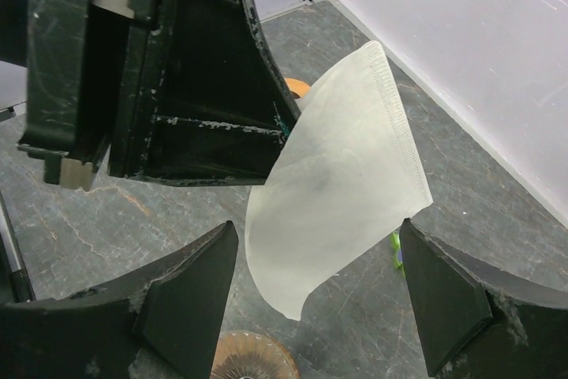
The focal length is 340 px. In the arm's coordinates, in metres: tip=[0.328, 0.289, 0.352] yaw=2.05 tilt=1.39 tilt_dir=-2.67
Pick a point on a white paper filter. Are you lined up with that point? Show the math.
White paper filter: at (341, 193)
Spot straight below the gripper: (314, 251)
Gap right in the image ≈ 0.010 m
Gap up in the image ≈ 0.020 m
Image right, in the arm's axes = (cos(yaw), sin(yaw)) = (cos(2.05), sin(2.05)) = (-0.461, 0.887)
Image up, in the arm's axes = (-sin(yaw), cos(yaw)) = (-0.887, -0.461)
Move = gap right × image right + gap up × image up = 0.010 × (-0.461, 0.887) + 0.020 × (-0.887, -0.461) = (-0.022, 0.000) m
Goal = tip + move = (0.328, 0.289) + (-0.022, 0.000) = (0.306, 0.289) m
Distance to move = √((-0.022)² + 0.000²) = 0.022 m
Lined up (within 0.02 m)? 0.022 ≥ 0.02, so no
